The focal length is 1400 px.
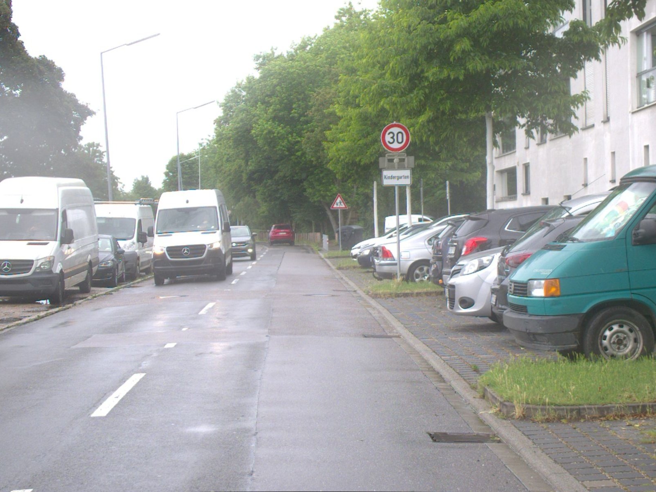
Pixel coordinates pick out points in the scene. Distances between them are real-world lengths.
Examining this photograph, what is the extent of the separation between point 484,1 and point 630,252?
16.0 m

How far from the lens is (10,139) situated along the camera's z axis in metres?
68.6

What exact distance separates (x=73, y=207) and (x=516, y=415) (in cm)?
2174

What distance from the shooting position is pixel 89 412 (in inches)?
434

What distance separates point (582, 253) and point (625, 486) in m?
5.39

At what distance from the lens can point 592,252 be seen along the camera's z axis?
12.9m

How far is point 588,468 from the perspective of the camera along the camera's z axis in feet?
27.5

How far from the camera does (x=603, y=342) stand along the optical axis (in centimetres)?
1274

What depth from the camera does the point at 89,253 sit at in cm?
3257

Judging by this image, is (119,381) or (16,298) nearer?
(119,381)

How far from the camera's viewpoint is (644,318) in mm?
12864

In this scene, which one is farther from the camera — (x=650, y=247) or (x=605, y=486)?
(x=650, y=247)

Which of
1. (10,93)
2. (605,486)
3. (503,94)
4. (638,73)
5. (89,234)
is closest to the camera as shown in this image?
(605,486)

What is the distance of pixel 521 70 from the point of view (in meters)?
28.3

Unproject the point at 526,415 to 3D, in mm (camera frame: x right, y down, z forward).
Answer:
(1477, 1259, 10496)

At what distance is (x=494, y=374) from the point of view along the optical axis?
12.2 metres

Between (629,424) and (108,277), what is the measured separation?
2974 cm

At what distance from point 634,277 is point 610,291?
260 mm

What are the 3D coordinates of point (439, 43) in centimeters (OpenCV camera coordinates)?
(216, -390, 2730)

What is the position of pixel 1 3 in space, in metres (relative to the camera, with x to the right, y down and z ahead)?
(-14.21, -10.48, 60.80)

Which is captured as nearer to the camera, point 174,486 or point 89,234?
point 174,486

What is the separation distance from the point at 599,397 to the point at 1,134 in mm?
60730

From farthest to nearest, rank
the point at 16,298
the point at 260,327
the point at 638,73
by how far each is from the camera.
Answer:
1. the point at 638,73
2. the point at 16,298
3. the point at 260,327
